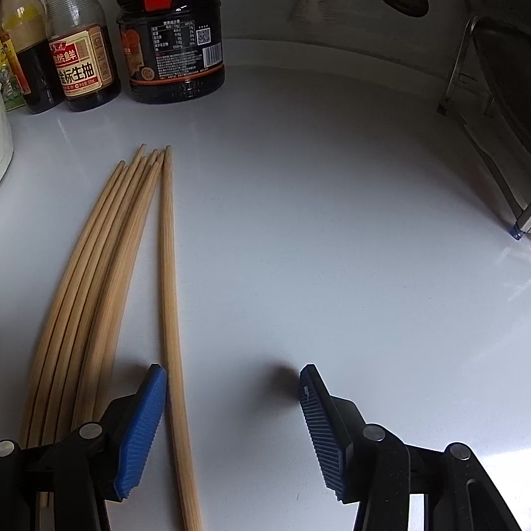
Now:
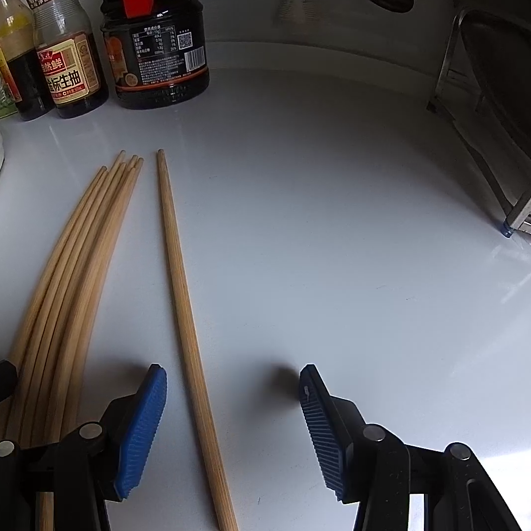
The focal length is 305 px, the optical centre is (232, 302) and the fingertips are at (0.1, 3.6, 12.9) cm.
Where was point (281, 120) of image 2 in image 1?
[297, 119]
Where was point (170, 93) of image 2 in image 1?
[187, 88]
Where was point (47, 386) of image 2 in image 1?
[73, 386]
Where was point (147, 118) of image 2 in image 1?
[161, 113]
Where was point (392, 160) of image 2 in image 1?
[406, 162]
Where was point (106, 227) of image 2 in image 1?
[132, 221]
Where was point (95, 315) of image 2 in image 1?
[123, 312]
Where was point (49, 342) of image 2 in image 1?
[72, 341]
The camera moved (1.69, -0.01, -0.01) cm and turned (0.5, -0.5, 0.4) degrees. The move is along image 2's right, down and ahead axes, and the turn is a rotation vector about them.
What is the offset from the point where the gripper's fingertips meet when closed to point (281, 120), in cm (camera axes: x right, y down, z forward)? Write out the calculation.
In image 1: (297, 119)
Lens distortion: too large to triangulate
Depth ≈ 22.6 cm
Right of the camera ≈ 4.2 cm
Down from the camera ≈ -15.7 cm
Offset = (right, down, depth) − fingertips = (4.2, -15.7, 22.6) − (0.1, 3.6, 12.9) = (4.1, -19.3, 9.7) cm
Would closing now pinch that exact spot? no
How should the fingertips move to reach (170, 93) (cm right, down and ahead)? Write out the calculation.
In image 1: (187, 88)
Lens distortion: too large to triangulate
Depth ≈ 23.9 cm
Right of the camera ≈ -6.0 cm
Down from the camera ≈ -20.2 cm
Offset = (right, down, depth) − fingertips = (-6.0, -20.2, 23.9) − (0.1, 3.6, 12.9) = (-6.1, -23.8, 11.0) cm
Would closing now pinch that exact spot? no
